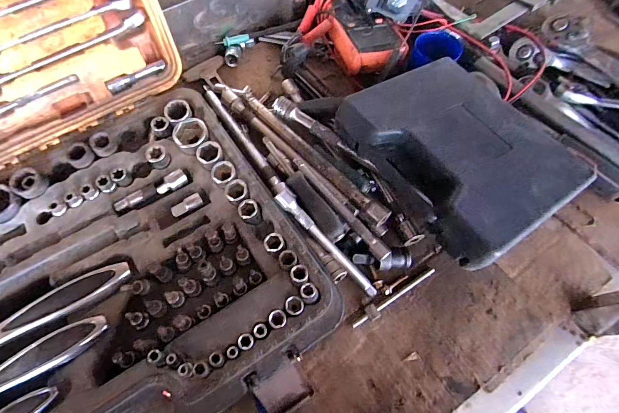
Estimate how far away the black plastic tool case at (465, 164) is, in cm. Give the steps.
Edges: (389, 79), (537, 228)
Physical span: about 23.9 cm
Span in the image = sqrt((537 - 389)^2 + (228 - 79)^2) = 210 px
Focal length: about 320 px
Distance from the camera = focal length * physical span / span in the image = 320 * 23.9 / 210 = 36.4 cm
